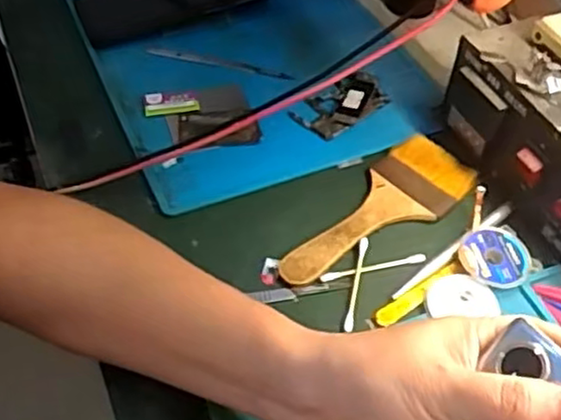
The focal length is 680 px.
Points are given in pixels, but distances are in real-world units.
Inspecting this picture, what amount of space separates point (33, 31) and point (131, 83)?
0.375ft

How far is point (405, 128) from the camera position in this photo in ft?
1.72

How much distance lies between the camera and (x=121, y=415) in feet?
1.21

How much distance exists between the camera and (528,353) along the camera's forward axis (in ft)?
0.95

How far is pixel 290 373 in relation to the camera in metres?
0.31

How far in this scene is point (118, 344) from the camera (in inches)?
13.92

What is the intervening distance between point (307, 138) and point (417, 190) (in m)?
0.09

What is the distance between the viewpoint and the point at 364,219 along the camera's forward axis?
461mm

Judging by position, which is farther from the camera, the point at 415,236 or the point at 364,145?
the point at 364,145

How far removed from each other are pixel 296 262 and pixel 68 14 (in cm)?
33.1

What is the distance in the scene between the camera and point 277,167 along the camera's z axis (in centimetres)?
49.5

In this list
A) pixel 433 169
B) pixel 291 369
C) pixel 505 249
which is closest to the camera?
pixel 291 369

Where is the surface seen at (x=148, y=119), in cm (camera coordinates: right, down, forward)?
(-10.1, -7.0, 52.3)

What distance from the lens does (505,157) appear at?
46.5 centimetres

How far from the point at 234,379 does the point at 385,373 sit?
0.08 m

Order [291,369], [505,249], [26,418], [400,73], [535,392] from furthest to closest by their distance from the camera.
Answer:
[26,418] → [400,73] → [505,249] → [291,369] → [535,392]

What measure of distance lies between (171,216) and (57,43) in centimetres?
22.1

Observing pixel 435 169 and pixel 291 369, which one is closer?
pixel 291 369

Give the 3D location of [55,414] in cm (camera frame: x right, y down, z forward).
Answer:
(-41.2, 37.5, 124.9)

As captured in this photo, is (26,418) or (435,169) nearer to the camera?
(435,169)

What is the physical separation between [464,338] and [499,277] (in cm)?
13.0

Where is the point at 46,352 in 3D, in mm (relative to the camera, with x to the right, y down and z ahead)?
(-438, 267, 1275)

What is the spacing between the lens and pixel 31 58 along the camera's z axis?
57.1 cm
